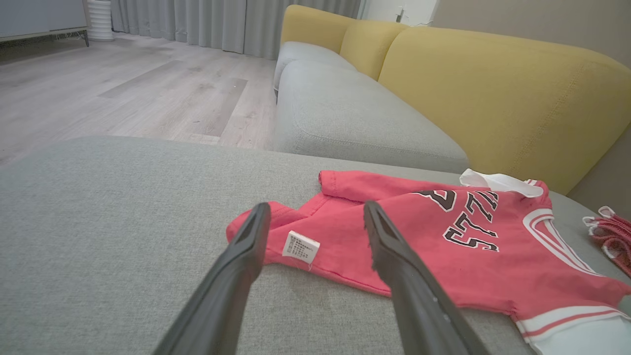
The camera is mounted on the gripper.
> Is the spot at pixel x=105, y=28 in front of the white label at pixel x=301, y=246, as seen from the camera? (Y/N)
N
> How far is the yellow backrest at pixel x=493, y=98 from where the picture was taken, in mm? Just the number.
710
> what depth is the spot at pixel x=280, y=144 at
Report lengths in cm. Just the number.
67.2
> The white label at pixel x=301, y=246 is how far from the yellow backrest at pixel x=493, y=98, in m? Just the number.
0.823
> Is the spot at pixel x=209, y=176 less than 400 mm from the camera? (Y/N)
Y
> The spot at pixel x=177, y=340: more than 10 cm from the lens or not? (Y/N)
N
